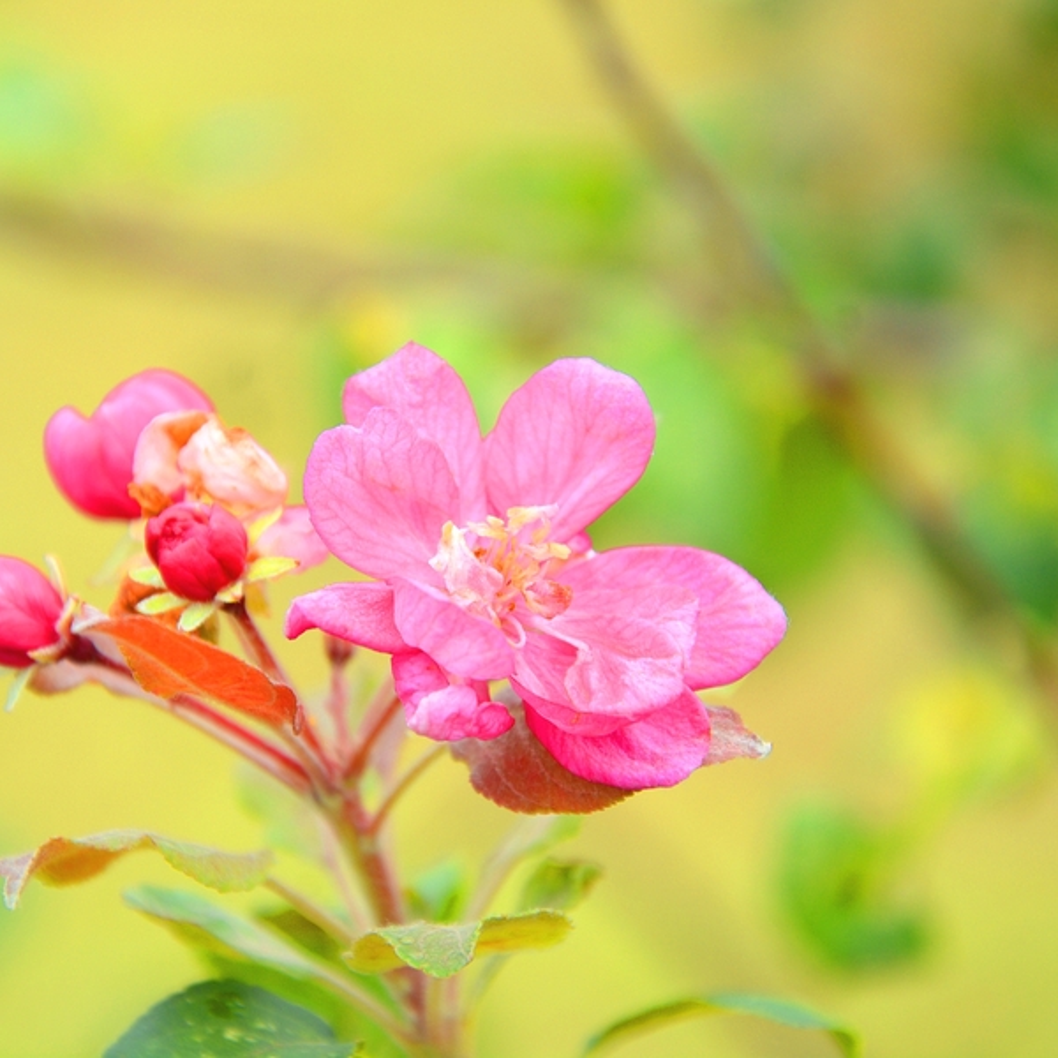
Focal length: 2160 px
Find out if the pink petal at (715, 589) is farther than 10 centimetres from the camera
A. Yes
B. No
A
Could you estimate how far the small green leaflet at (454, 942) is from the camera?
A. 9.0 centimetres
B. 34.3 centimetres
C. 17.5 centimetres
C
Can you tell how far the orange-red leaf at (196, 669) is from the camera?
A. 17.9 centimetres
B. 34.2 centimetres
A
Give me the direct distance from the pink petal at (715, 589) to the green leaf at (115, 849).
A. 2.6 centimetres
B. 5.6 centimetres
B
